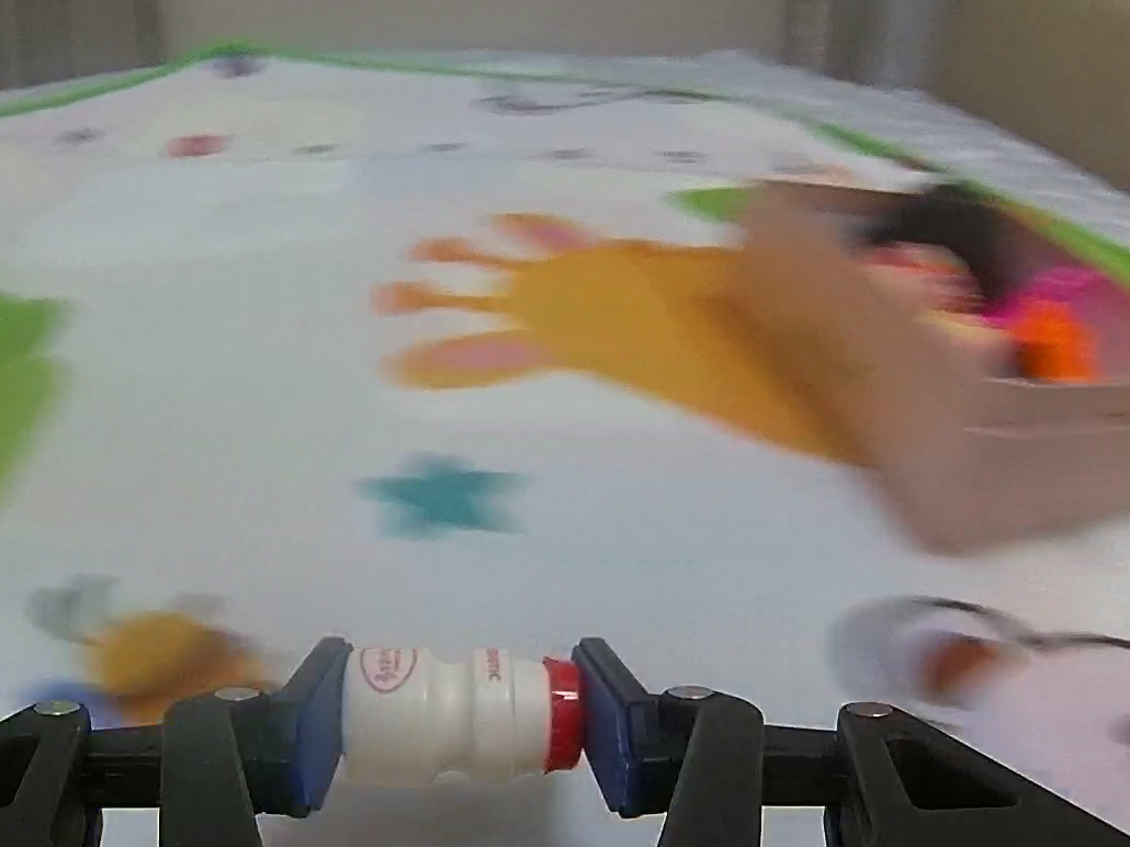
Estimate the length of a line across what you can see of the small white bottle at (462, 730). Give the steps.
Physical span ~ 1.8 cm
Edges: (462, 662), (462, 774)
Span in pixels = 774 - 662 = 112 px
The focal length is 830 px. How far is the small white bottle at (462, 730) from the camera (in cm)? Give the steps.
Depth = focal length * physical span / span in pixels = 830 * 1.8 / 112 = 13.3 cm
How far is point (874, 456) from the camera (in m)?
0.28
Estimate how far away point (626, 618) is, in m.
0.22
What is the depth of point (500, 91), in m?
0.80
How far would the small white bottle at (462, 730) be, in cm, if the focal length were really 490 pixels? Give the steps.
Depth = focal length * physical span / span in pixels = 490 * 1.8 / 112 = 7.9 cm
